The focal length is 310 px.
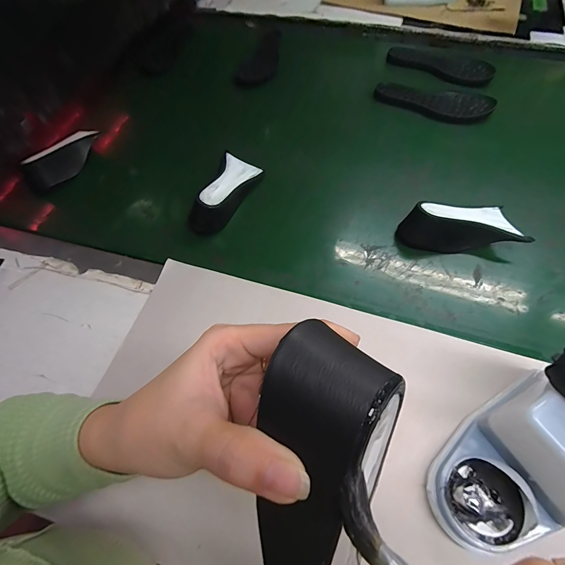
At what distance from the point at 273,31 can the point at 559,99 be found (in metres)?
0.676

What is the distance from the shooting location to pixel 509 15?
2.441 ft

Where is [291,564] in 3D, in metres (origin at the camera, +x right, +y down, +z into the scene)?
(0.004, 0.115, 0.127)

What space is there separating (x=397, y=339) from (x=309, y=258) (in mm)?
173

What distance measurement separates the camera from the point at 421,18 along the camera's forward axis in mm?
772

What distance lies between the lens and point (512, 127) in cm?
59.1

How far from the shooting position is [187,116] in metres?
0.765

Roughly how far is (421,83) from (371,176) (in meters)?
0.313

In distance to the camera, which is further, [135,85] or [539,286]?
[135,85]

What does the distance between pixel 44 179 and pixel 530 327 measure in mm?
801

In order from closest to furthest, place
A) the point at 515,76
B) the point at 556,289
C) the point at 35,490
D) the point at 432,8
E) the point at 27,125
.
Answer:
the point at 35,490 < the point at 556,289 < the point at 27,125 < the point at 515,76 < the point at 432,8

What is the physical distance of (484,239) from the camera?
445 millimetres

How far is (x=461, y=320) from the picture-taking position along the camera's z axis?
0.408 meters

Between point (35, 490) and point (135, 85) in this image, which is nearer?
point (35, 490)

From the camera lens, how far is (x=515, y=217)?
0.498 m

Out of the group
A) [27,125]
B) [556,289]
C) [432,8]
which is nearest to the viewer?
[556,289]

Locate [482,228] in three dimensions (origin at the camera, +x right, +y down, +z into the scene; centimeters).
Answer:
(27.8, -7.6, 43.3)

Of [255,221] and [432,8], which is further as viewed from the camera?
[432,8]

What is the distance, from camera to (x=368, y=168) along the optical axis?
21.95 inches

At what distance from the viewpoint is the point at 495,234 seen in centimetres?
43.9

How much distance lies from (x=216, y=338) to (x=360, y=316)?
0.258 meters

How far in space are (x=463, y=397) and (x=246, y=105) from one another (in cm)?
76.1

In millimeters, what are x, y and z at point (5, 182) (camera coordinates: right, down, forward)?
(-502, -182, 565)
